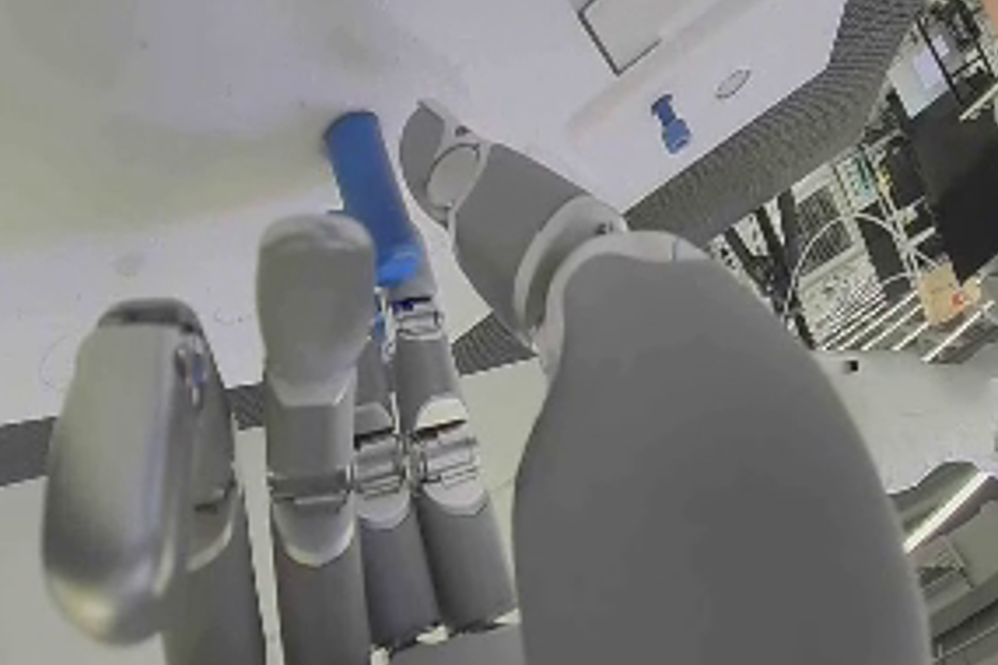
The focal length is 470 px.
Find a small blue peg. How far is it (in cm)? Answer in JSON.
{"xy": [372, 194], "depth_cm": 11.8}
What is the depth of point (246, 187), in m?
0.132
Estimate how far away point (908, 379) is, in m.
0.350
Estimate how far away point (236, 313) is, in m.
0.195
